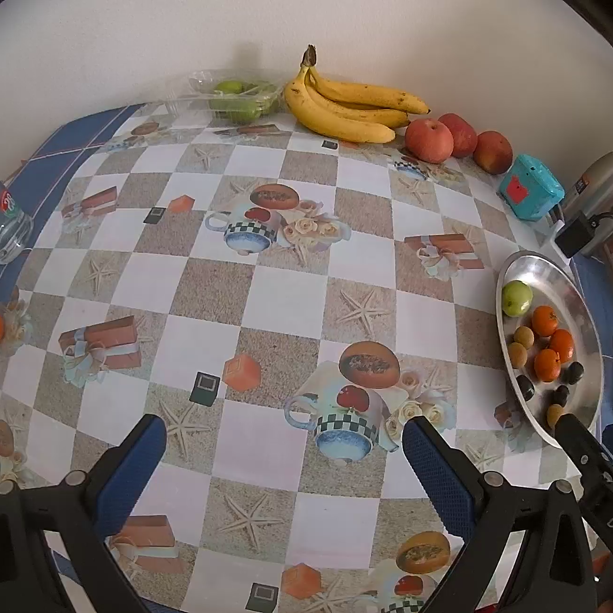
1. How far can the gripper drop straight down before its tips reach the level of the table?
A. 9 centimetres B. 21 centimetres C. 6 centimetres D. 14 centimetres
A
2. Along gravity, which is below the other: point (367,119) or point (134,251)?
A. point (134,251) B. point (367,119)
A
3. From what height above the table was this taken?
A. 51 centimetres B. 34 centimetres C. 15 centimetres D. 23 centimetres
D
